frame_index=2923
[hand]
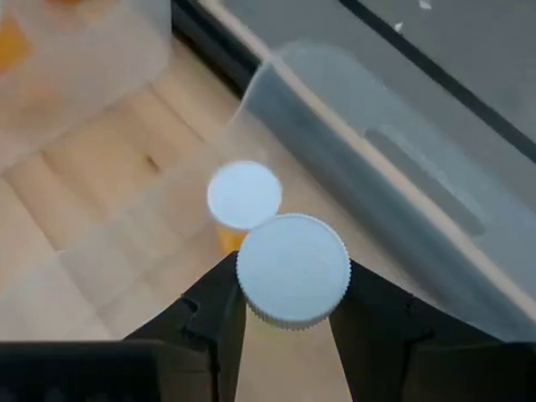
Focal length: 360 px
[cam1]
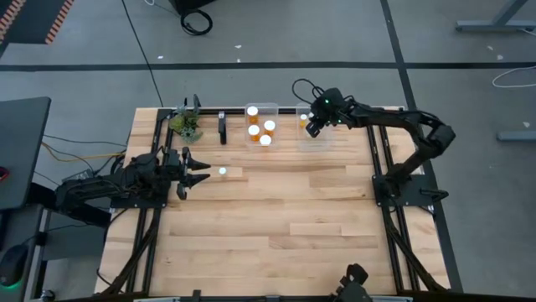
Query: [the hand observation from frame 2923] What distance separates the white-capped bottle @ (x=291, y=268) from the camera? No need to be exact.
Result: Roughly 8 cm
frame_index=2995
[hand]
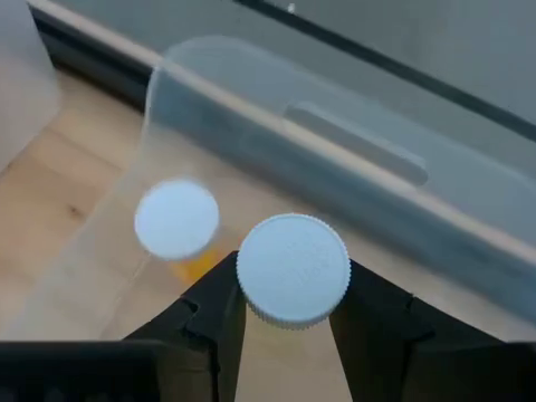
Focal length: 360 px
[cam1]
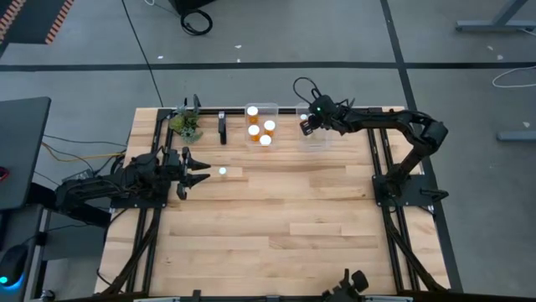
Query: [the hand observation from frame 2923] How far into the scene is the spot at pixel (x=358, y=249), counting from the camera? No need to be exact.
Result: Roughly 19 cm
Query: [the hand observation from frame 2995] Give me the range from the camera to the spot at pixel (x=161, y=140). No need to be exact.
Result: Roughly 20 cm
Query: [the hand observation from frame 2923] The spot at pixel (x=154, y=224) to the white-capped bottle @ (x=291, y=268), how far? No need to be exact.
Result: Roughly 12 cm
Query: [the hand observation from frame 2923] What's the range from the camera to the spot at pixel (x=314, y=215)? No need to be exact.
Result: Roughly 19 cm
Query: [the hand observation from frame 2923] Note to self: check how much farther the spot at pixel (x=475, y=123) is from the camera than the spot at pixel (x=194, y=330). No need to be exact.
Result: Roughly 118 cm
